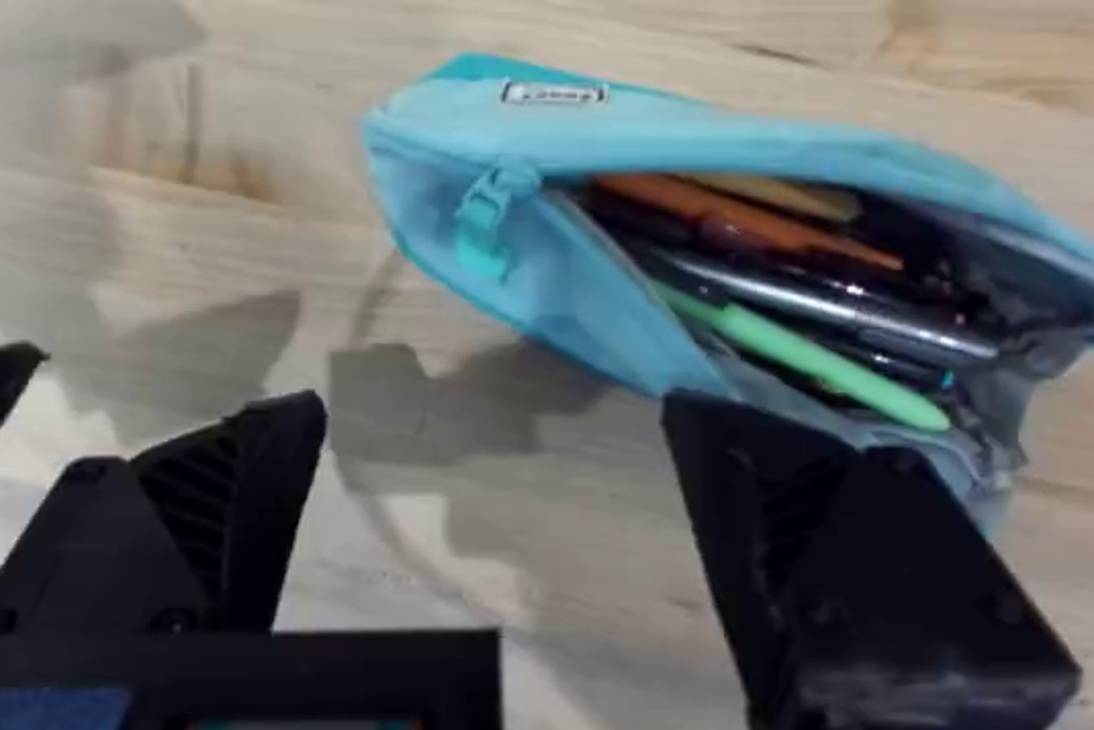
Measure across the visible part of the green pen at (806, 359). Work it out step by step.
Physical size ≈ 10.0 cm
Opposite edges: (665, 289), (945, 428)
Size in pixels = sqrt((945 - 665)^2 + (428 - 289)^2) = 313 px
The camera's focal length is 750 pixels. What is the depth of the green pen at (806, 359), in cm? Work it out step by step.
Distance from the camera = focal length * physical size / size in pixels = 750 * 10.0 / 313 = 24.0 cm
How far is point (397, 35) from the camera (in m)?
0.279
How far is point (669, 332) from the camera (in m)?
0.207
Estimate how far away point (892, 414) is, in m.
0.237
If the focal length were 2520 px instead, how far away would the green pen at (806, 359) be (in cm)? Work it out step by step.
Distance from the camera = focal length * physical size / size in pixels = 2520 * 10.0 / 313 = 80.5 cm
